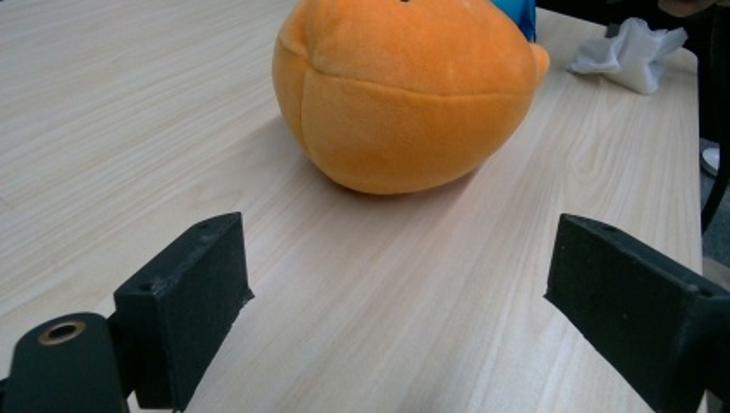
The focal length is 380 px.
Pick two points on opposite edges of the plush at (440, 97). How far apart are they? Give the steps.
Real size ≈ 12.3 cm
Edge pixels: (278, 97), (532, 97)
Size in pixels = 532 - 278 = 254 px
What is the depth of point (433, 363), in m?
0.156
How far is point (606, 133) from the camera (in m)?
0.284
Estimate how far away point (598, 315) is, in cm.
8.1
